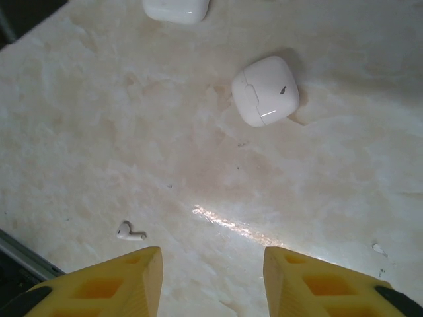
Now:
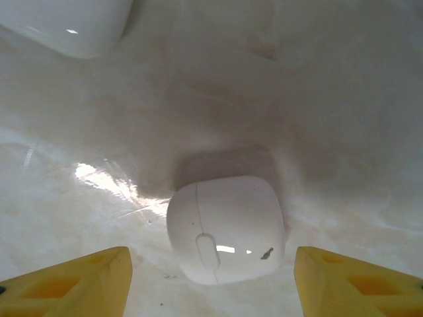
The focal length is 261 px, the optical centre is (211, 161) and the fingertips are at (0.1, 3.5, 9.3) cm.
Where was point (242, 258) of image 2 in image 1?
[270, 94]
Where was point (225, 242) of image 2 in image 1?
[259, 87]
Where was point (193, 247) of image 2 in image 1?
[244, 94]
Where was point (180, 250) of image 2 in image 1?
[238, 101]
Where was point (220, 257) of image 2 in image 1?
[258, 97]
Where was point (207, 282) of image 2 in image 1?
[256, 123]
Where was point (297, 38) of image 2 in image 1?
out of view
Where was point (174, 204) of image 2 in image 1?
[233, 78]
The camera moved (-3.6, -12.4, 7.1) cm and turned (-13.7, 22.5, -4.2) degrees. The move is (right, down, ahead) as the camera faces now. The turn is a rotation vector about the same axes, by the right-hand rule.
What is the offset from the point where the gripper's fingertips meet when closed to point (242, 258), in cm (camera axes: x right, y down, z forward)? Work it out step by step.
In image 1: (270, 94)
Lens distortion: small
Without the rotation = (270, 94) rotated by (13.7, -22.5, 4.2) degrees = (174, 24)
Shift in y = 24 − 258 = -234 px
Pixels from centre = 24 − 161 = -137 px
Depth = (focal length × move down − pixels from centre × move ahead) ÷ shift = (261 × (-12.4) − (-137) × 7.1) ÷ (-234) = (-3236.4 − (-972.7)) ÷ (-234) = -2263.7 ÷ (-234) = 9.7 cm
Right of the camera = (x − centre x) × depth ÷ focal length = (242 − 211) × 9.7 ÷ 261 = 1.2 cm
Down from the camera = (y − centre y) × depth ÷ focal length = (258 − 161) × 9.7 ÷ 261 = 3.6 cm
Offset = (right, down, depth) − fingertips = (1.2, 3.6, 9.7) − (0.1, 3.5, 9.3) = (1.1, 0.1, 0.4) cm
Between the fingers? yes
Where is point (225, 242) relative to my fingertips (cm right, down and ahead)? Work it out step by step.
In image 1: (259, 87)
Lens distortion: small
Without the rotation = (259, 87) rotated by (13.7, -22.5, 4.2) degrees = (163, 13)
Shift in y = 13 − 242 = -229 px
Pixels from centre = 13 − 161 = -148 px
Depth = (focal length × move down − pixels from centre × move ahead) ÷ shift = (261 × (-12.4) − (-148) × 7.1) ÷ (-229) = (-3236.4 − (-1050.8)) ÷ (-229) = -2185.6 ÷ (-229) = 9.5 cm
Right of the camera = (x − centre x) × depth ÷ focal length = (225 − 211) × 9.5 ÷ 261 = 0.5 cm
Down from the camera = (y − centre y) × depth ÷ focal length = (242 − 161) × 9.5 ÷ 261 = 2.9 cm
Offset = (right, down, depth) − fingertips = (0.5, 2.9, 9.5) − (0.1, 3.5, 9.3) = (0.4, -0.6, 0.2) cm
Between the fingers? yes
